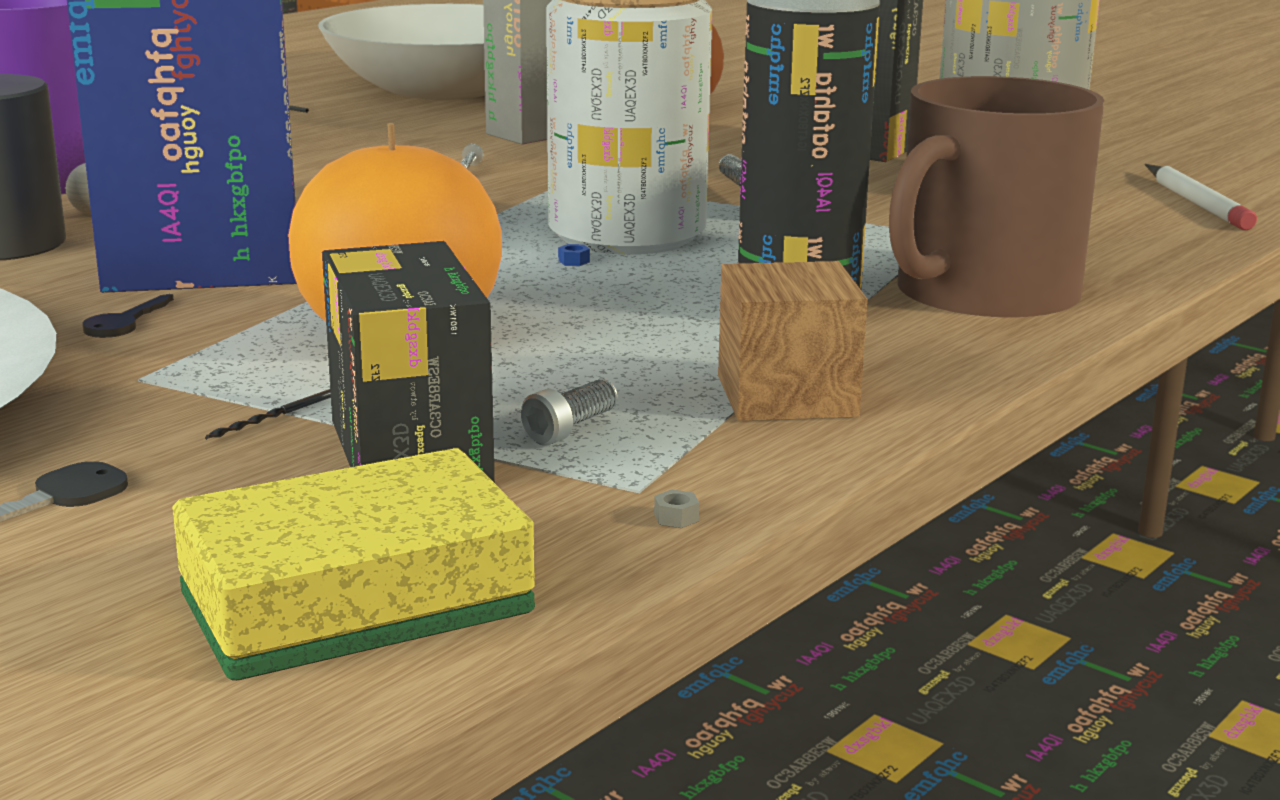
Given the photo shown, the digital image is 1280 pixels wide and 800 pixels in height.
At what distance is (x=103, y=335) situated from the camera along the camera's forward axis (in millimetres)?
680

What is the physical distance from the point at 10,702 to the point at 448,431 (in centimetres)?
16.2

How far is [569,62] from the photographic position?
0.762m

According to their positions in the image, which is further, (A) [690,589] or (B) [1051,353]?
(B) [1051,353]

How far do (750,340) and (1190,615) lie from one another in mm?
1379

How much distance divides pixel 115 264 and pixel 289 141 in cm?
9.3

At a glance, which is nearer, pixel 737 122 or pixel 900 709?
pixel 737 122

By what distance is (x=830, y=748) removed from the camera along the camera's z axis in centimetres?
158.3

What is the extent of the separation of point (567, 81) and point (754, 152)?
123 millimetres

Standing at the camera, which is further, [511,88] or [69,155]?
[511,88]

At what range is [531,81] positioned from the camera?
0.988 m

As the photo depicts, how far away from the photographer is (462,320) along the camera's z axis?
52.6cm

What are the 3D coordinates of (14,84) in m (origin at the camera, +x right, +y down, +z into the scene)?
(-0.287, -0.145, 0.773)

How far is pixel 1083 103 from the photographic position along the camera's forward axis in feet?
2.406

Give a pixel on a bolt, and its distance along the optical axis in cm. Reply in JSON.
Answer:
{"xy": [472, 155], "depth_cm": 94.0}

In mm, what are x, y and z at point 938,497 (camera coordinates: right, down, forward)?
(106, 34, 595)

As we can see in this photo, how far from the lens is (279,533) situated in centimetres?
45.4

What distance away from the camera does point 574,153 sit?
77.6cm
